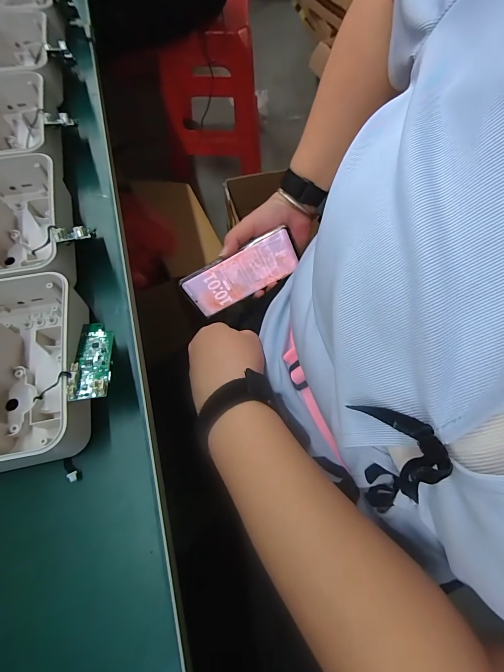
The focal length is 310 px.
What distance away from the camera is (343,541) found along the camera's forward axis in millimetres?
176

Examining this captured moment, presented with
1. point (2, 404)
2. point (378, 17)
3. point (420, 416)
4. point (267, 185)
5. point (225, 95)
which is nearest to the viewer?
point (420, 416)

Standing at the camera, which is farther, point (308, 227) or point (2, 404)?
point (308, 227)

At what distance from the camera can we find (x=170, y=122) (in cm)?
141.9

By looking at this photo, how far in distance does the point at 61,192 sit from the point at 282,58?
1607 mm

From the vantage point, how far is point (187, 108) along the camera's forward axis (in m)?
1.351

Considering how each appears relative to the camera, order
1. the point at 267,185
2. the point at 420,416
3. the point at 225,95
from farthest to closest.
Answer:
1. the point at 225,95
2. the point at 267,185
3. the point at 420,416

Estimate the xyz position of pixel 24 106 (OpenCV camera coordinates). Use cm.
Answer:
(-24.9, -25.1, 34.1)

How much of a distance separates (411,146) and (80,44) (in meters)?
0.492

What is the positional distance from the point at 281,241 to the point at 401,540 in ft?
1.083

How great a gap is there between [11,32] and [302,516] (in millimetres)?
595

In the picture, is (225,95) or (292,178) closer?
(292,178)

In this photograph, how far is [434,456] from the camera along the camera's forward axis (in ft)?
0.467

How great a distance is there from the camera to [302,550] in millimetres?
176

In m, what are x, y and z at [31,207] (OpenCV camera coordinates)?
(-0.195, -0.114, 0.274)

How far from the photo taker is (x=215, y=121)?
1.361 metres

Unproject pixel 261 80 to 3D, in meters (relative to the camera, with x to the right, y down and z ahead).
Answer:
(0.042, -1.134, 1.376)

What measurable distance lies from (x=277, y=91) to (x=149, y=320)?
1.315 m

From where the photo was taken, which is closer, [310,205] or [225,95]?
[310,205]

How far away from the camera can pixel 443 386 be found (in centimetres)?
14.9

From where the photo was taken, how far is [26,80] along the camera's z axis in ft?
1.051

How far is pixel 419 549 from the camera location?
213 mm

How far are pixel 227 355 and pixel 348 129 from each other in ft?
0.876
